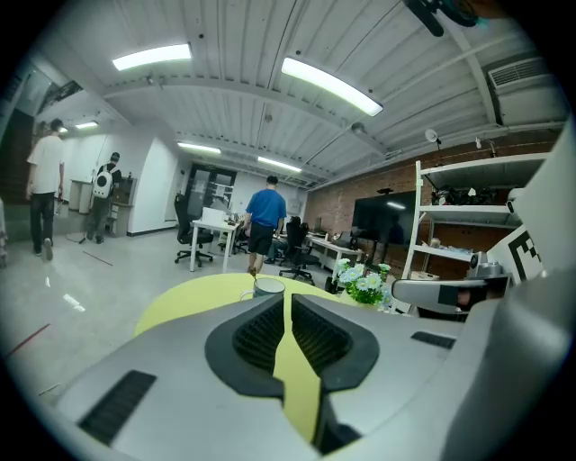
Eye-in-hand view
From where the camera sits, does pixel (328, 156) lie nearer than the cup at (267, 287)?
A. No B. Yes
A
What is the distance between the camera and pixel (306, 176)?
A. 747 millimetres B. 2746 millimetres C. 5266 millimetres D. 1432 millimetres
C
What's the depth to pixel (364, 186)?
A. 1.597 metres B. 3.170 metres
B
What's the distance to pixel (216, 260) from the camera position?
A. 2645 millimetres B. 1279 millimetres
A
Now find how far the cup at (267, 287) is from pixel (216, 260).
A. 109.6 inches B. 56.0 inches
A
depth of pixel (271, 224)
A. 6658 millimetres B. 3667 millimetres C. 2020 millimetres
C
